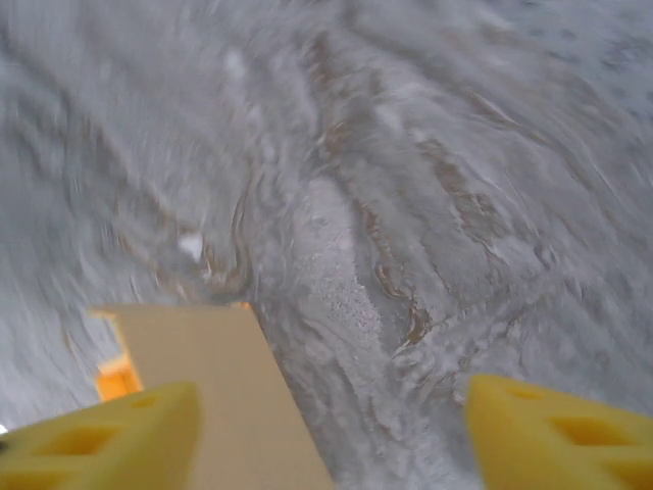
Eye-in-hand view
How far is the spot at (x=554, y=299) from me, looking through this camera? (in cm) 36.8 cm
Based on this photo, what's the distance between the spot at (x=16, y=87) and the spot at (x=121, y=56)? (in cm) 8.9 cm
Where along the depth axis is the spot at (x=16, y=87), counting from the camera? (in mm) 335 mm
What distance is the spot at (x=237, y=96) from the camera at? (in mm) 367 mm
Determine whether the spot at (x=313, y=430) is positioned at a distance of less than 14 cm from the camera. Nope
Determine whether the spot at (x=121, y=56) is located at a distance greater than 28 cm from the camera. Yep
